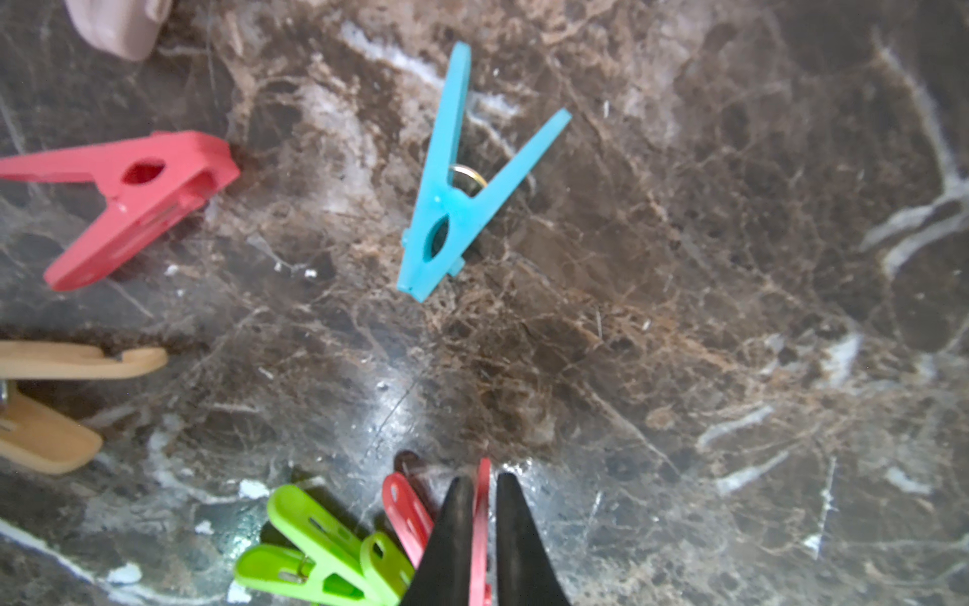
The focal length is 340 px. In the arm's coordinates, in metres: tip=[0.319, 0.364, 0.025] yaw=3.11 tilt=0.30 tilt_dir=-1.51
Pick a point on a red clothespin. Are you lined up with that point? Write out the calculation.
Red clothespin: at (409, 511)
Where the gripper would land: (485, 479)
Error right in the image ≈ -0.023 m
Error up in the image ≈ -0.009 m
Image right, in the arm's axes = (cos(yaw), sin(yaw)) = (cos(3.11), sin(3.11)) = (-1.000, 0.032)
Image up, in the arm's axes = (-sin(yaw), cos(yaw)) = (-0.032, -1.000)
Move = error right * image right + error up * image up = -0.023 * (-1.000, 0.032) + (-0.009) * (-0.032, -1.000) = (0.023, 0.008) m
Goal = tip + move = (0.319, 0.364) + (0.023, 0.008) = (0.342, 0.372) m
Distance to move = sqrt(0.023^2 + 0.008^2) = 0.024 m
Lined up (within 0.02 m)? 0.024 >= 0.02, so no
